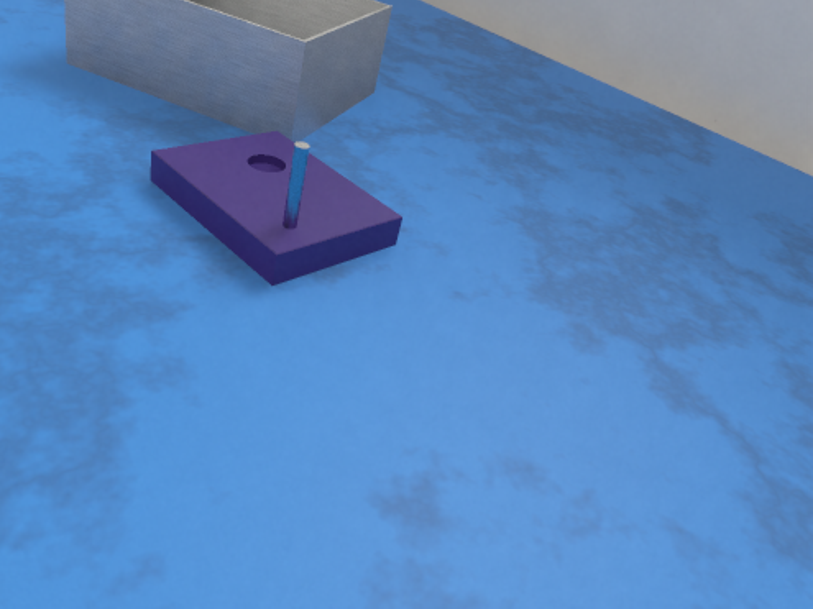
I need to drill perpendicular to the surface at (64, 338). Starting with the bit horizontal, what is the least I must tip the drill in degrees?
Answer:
90
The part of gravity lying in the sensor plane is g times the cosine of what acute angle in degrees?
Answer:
34
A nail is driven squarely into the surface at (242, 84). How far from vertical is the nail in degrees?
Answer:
90
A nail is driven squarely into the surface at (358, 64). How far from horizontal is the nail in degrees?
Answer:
0
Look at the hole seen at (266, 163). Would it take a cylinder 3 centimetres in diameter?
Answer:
no
